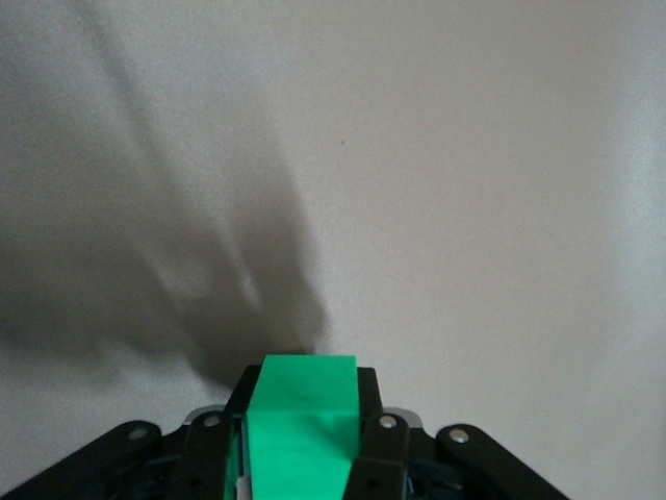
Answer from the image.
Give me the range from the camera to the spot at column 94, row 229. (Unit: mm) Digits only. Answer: 123
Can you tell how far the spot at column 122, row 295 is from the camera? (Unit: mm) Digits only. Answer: 135
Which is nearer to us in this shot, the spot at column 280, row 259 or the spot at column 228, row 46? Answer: spot at column 228, row 46
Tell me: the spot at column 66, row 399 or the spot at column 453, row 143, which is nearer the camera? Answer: spot at column 66, row 399
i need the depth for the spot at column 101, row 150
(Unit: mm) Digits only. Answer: 118
